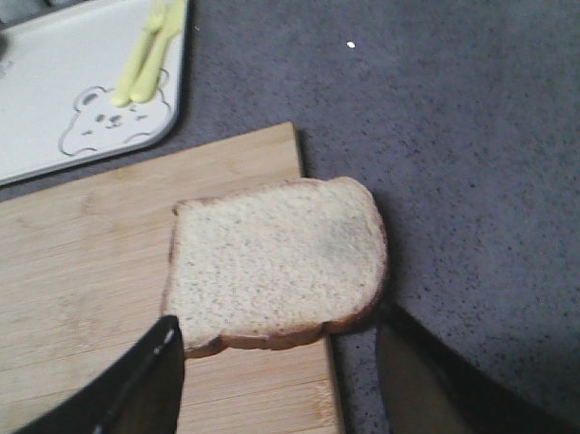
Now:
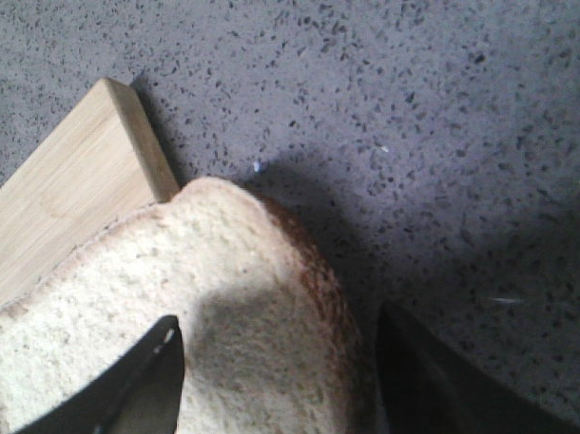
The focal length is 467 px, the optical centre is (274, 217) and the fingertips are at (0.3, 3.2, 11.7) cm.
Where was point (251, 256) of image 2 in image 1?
[358, 213]
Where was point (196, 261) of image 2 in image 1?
[329, 207]
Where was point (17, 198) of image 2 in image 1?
[209, 155]
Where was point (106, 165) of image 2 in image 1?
[278, 159]
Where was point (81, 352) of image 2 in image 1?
[246, 228]
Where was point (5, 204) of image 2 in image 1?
[198, 155]
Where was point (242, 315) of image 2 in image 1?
[345, 234]
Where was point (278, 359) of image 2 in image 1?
[357, 253]
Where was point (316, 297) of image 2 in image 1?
[383, 234]
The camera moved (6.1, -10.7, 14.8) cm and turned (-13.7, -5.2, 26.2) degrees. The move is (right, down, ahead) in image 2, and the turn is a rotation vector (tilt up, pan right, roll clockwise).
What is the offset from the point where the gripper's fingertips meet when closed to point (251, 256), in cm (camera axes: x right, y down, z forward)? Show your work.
In image 1: (358, 213)
Lens distortion: small
With the camera's turn undone = (358, 213) rotated by (13.7, 5.2, -26.2) degrees = (368, 52)
Shift in y = 52 - 256 = -204 px
Pixels from centre = 52 - 217 = -165 px
Depth = (focal length * move down - pixels from centre * move ahead) / shift = (467 * (-10.7) - (-165) * 14.8) / (-204) = (-4996.9 - (-2442)) / (-204) = -2554.9 / (-204) = 12.5 cm
Right of the camera = (x - centre x) * depth / focal length = (251 - 274) * 12.5 / 467 = -0.6 cm
Down from the camera = (y - centre y) * depth / focal length = (256 - 217) * 12.5 / 467 = 1.0 cm
Offset = (right, down, depth) - fingertips = (-0.6, 1.0, 12.5) - (0.3, 3.2, 11.7) = (-0.9, -2.2, 0.8) cm
Would closing now pinch that exact spot? no
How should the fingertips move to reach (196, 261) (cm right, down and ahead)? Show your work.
In image 1: (329, 207)
Lens distortion: small
With the camera's turn undone = (329, 207) rotated by (13.7, 5.2, -26.2) degrees = (338, 60)
Shift in y = 60 - 261 = -201 px
Pixels from centre = 60 - 217 = -157 px
Depth = (focal length * move down - pixels from centre * move ahead) / shift = (467 * (-10.7) - (-157) * 14.8) / (-201) = (-4996.9 - (-2323.6)) / (-201) = -2673.3 / (-201) = 13.3 cm
Right of the camera = (x - centre x) * depth / focal length = (196 - 274) * 13.3 / 467 = -2.2 cm
Down from the camera = (y - centre y) * depth / focal length = (261 - 217) * 13.3 / 467 = 1.3 cm
Offset = (right, down, depth) - fingertips = (-2.2, 1.3, 13.3) - (0.3, 3.2, 11.7) = (-2.5, -1.9, 1.6) cm
Would closing now pinch that exact spot? no
